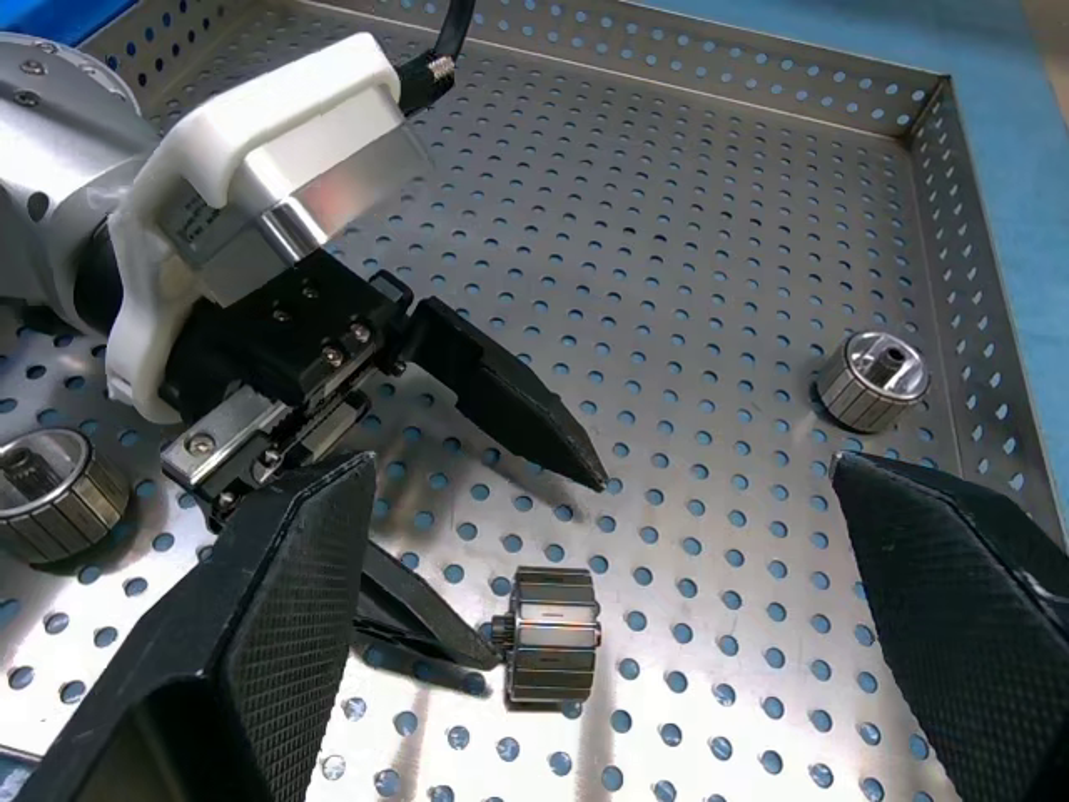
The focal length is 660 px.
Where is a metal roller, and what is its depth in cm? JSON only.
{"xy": [874, 376], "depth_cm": 24.9}
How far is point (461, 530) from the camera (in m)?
0.22
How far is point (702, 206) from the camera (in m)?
0.33
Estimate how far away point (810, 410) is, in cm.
26.2
